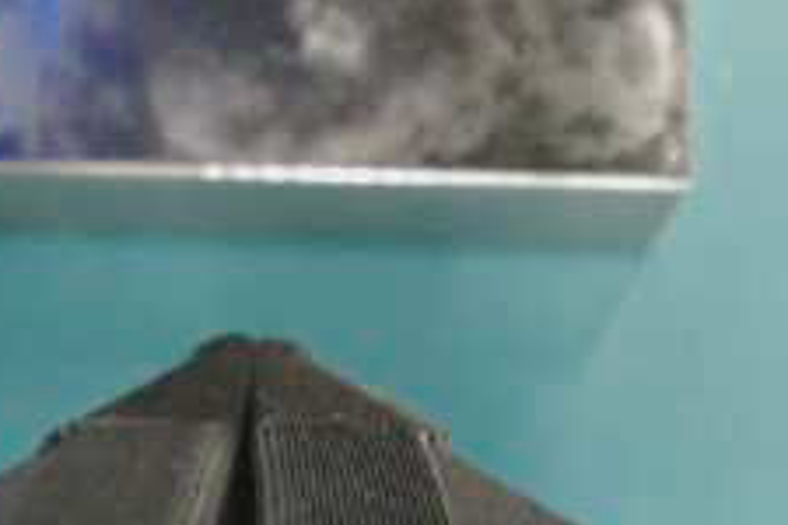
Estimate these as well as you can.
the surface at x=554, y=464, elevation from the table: 0.0 centimeters.
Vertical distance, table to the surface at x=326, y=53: 2.3 centimeters.
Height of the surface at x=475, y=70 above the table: 2.3 centimeters.
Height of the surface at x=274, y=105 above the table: 2.3 centimeters.
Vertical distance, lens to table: 25.9 centimeters.
